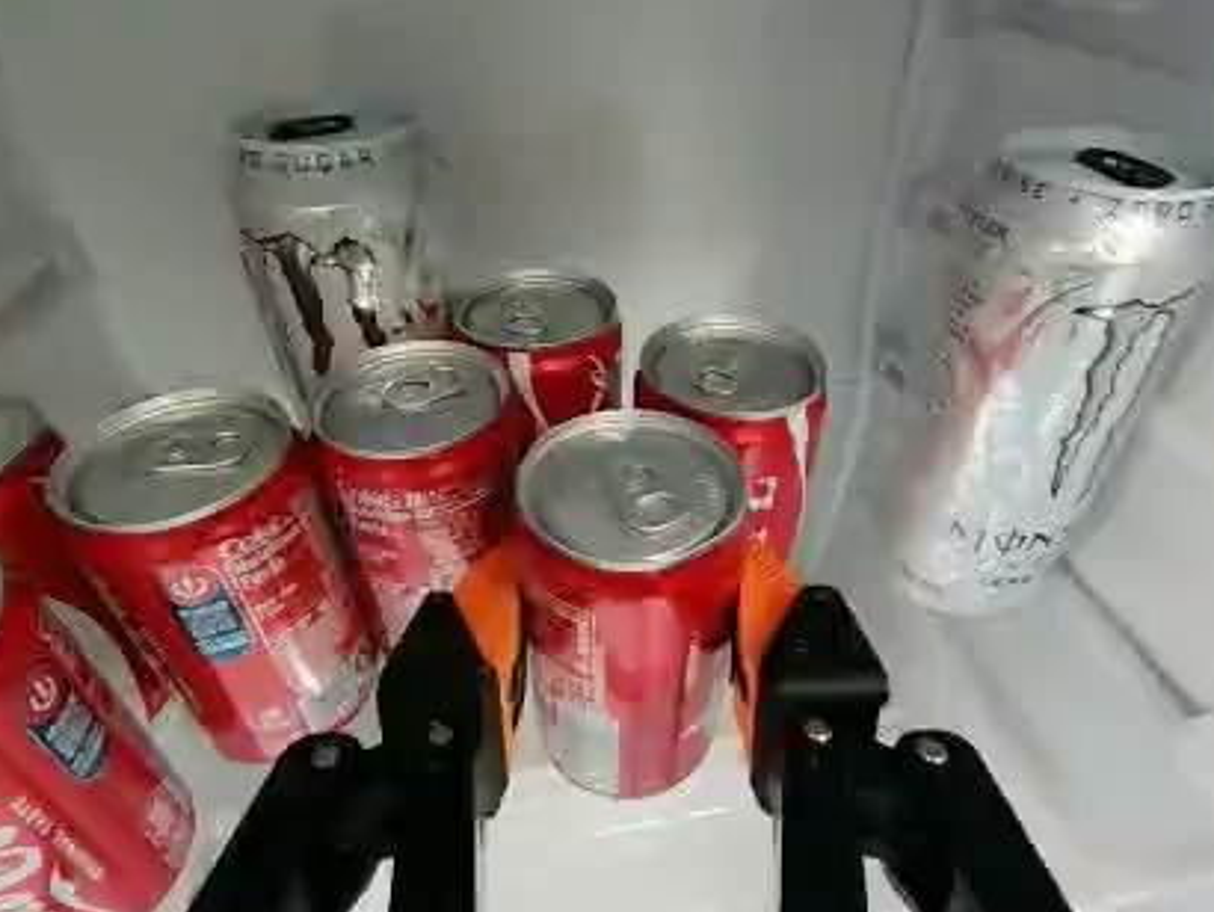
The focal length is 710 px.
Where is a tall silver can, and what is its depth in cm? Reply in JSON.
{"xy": [1079, 247], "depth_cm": 17.4}
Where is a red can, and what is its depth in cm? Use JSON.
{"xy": [190, 504], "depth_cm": 16.2}
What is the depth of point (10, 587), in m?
0.143
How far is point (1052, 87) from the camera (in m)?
0.250
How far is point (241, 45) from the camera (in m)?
0.274
